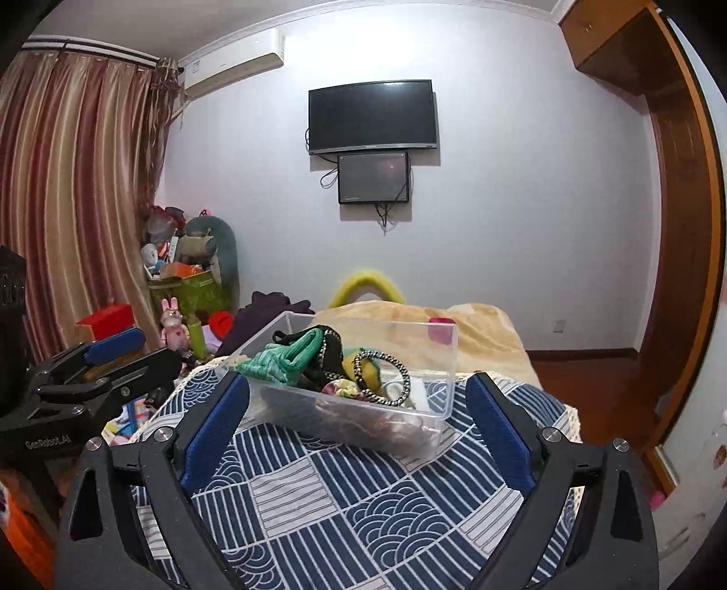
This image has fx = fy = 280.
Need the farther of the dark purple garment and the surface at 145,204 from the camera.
That would be the surface at 145,204.
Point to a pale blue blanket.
This photo doesn't show any pale blue blanket.
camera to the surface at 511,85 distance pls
Close to 1.10 m.
